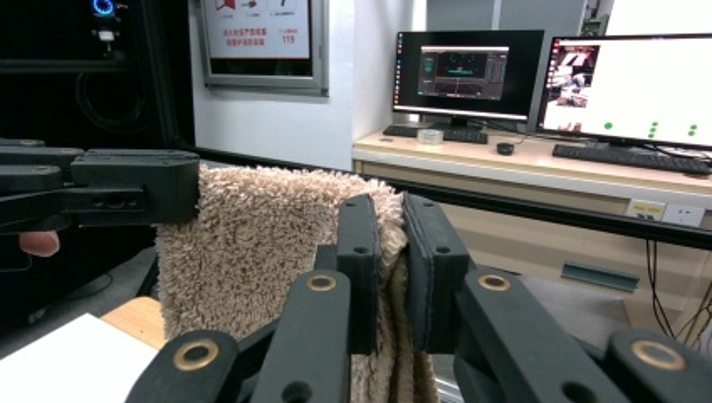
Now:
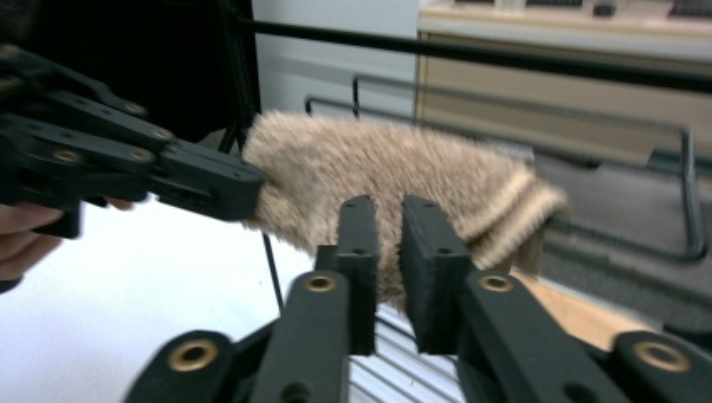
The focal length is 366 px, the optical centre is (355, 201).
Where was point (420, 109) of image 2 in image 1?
hidden
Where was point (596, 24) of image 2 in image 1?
[501, 159]
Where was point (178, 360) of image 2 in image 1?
on the gripper
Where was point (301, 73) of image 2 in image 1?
hidden
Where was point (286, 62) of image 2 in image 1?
hidden
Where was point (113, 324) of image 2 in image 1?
out of view
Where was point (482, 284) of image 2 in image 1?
on the gripper
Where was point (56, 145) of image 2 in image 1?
moved
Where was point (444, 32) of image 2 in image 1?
[375, 161]
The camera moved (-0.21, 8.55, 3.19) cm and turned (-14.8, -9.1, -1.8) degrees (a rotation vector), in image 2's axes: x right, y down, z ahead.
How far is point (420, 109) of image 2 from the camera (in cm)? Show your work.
In image 1: hidden, so can't triangulate
Depth ≈ 153.7 cm
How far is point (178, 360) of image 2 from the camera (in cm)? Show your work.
In image 1: it moves with the camera, so can't triangulate
Depth ≈ 5.3 cm
